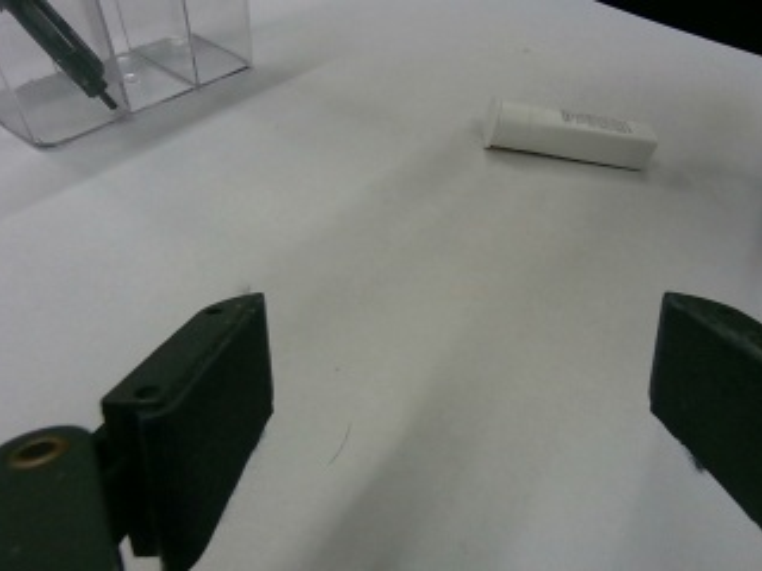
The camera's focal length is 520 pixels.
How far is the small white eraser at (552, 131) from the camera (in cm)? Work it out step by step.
Real size ≈ 8.8 cm
Edge pixels: (486, 121), (653, 147)
Size in pixels = √((653 - 486)² + (147 - 121)²) = 169 px
Distance = focal length · real size / size in pixels = 520 · 8.8 / 169 = 27.1 cm
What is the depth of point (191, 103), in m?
0.269
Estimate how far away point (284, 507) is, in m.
0.140
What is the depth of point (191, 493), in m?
0.068
